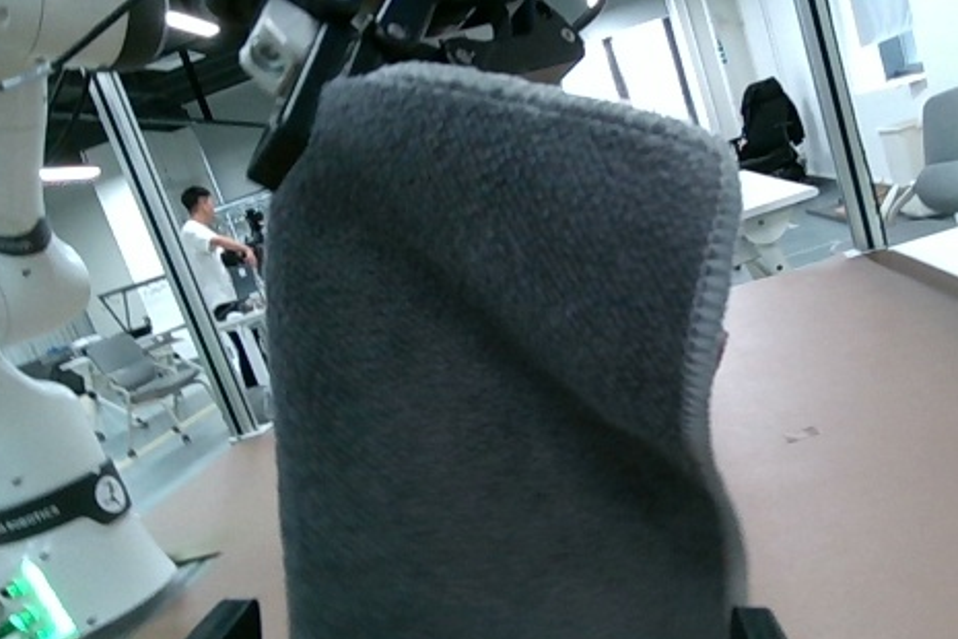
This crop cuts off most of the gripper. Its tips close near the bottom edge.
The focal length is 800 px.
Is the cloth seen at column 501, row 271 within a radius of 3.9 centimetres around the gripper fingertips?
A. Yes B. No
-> B.
